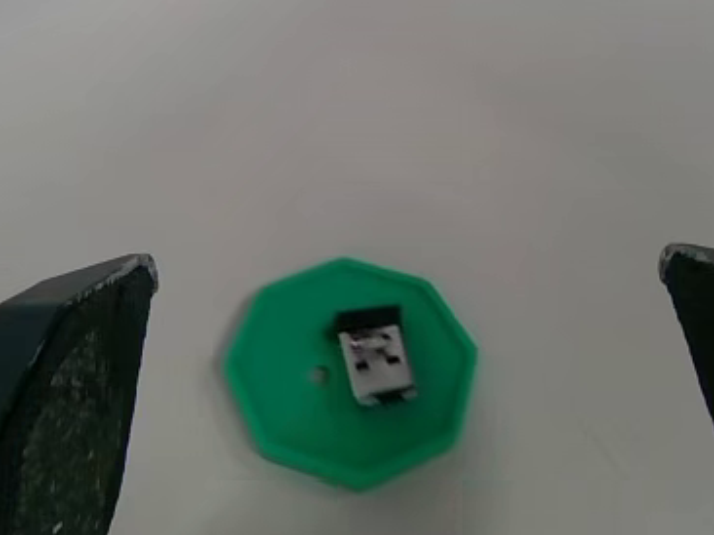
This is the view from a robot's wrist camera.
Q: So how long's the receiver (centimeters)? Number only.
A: 2
